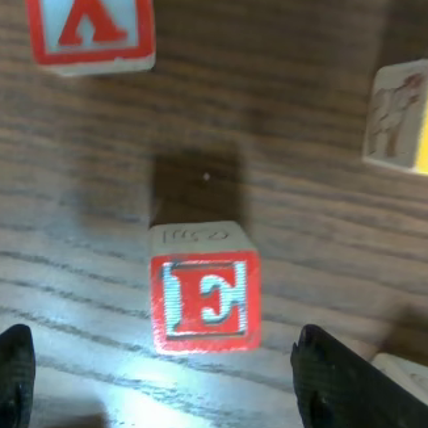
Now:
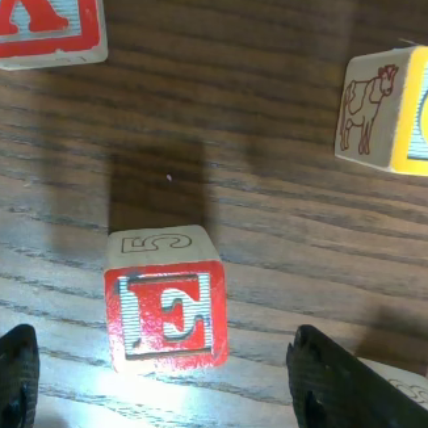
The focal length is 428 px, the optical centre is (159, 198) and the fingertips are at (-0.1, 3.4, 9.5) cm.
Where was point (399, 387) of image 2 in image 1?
[416, 386]
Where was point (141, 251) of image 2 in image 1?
[181, 242]
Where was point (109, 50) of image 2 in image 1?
[156, 60]
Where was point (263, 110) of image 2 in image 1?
[296, 116]
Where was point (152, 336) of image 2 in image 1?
[191, 319]
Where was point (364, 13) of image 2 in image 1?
[392, 27]
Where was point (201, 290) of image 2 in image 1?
[238, 278]
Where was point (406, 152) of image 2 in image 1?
out of view
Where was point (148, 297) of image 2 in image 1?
[189, 282]
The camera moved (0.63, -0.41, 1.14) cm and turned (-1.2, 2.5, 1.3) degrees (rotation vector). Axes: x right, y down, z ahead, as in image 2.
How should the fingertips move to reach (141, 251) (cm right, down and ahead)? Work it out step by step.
Same point in image 1: (181, 242)
Lens distortion: small
Corrected for the turn = (181, 242) rotated by (1.2, -2.5, -1.3) degrees = (163, 233)
Parallax in x = 163 - 141 = 22 px
Pixels from centre = 163 - 159 = 4 px
Depth = (focal length · move right - pixels from centre · move ahead) / parallax = (428 · 0.63 - 4 · 1.14) / 22 = (269.64 - 4.56) / 22 = 265.08 / 22 = 12.0 cm
Right of the camera = (x - centre x) · depth / focal length = (141 - 159) · 12.0 / 428 = -0.5 cm
Down from the camera = (y - centre y) · depth / focal length = (251 - 198) · 12.0 / 428 = 1.5 cm
Offset = (right, down, depth) - fingertips = (-0.5, 1.5, 12.0) - (-0.1, 3.4, 9.5) = (-0.4, -1.9, 2.5) cm
Is that point where the fingertips would close? no
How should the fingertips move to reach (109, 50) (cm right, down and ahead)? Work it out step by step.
Same point in image 1: (156, 60)
Lens distortion: small
Corrected for the turn = (156, 60) rotated by (1.2, -2.5, -1.3) degrees = (134, 50)
Parallax in x = 134 - 109 = 25 px
Pixels from centre = 134 - 159 = -25 px
Depth = (focal length · move right - pixels from centre · move ahead) / parallax = (428 · 0.63 - (-25) · 1.14) / 25 = (269.64 - (-28.5)) / 25 = 298.14 / 25 = 11.9 cm
Right of the camera = (x - centre x) · depth / focal length = (109 - 159) · 11.9 / 428 = -1.4 cm
Down from the camera = (y - centre y) · depth / focal length = (50 - 198) · 11.9 / 428 = -4.1 cm
Offset = (right, down, depth) - fingertips = (-1.4, -4.1, 11.9) - (-0.1, 3.4, 9.5) = (-1.3, -7.5, 2.4) cm
Is that point where the fingertips would close? no
